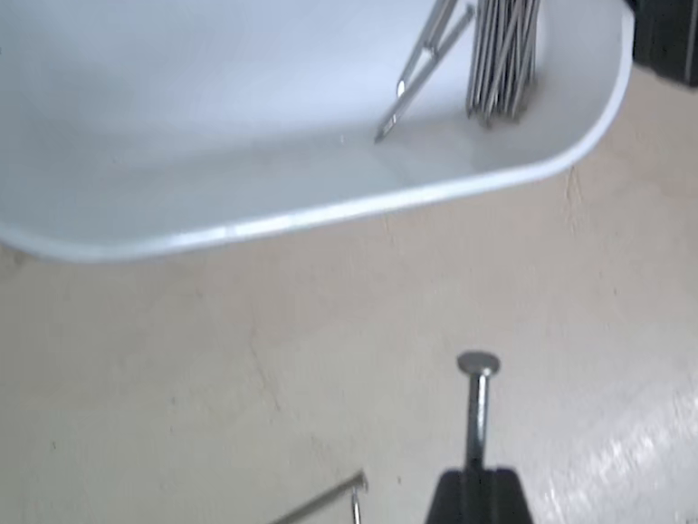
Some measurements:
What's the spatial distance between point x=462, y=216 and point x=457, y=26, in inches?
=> It comes to 3.4 in.
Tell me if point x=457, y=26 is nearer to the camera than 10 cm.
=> Nope.
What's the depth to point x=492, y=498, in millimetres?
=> Estimated at 83 mm.
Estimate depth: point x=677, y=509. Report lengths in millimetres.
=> Point x=677, y=509 sits about 291 mm away.
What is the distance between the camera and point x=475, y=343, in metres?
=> Around 0.296 m.
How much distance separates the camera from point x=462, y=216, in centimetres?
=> Looks like 29.2 cm.
